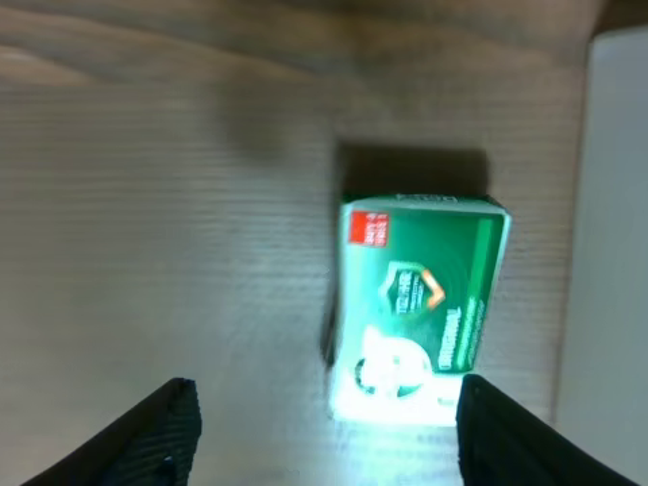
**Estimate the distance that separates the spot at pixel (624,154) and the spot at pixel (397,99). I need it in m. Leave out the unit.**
0.085

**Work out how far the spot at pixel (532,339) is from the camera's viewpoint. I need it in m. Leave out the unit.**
0.188

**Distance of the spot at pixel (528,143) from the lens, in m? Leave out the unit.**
0.160

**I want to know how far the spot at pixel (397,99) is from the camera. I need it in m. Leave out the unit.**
0.154

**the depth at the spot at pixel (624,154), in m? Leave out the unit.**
0.159

